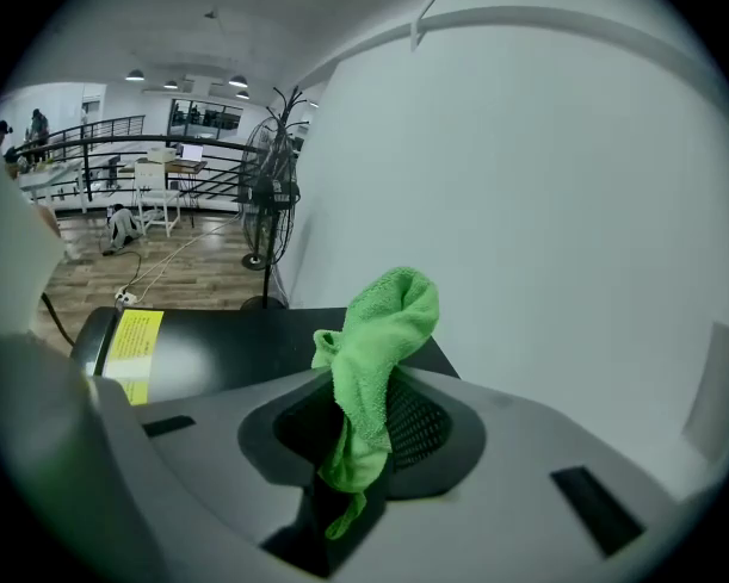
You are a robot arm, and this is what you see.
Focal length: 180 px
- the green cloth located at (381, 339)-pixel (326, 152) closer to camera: the green cloth located at (381, 339)
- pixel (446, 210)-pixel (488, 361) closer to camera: pixel (488, 361)
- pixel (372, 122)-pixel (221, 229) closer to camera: pixel (372, 122)
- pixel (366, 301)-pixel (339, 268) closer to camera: pixel (366, 301)
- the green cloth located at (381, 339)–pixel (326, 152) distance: 126 centimeters
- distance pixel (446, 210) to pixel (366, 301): 46 centimeters
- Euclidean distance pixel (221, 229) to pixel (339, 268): 225 centimeters
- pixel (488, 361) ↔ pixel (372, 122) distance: 99 centimeters
